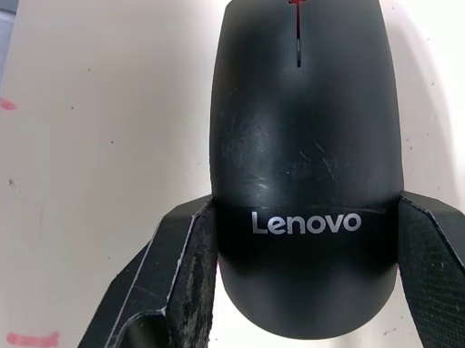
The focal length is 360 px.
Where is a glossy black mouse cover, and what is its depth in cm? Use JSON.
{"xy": [306, 159], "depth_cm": 8.5}
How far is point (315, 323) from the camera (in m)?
0.086
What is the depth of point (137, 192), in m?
0.128
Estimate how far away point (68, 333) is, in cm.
12.1
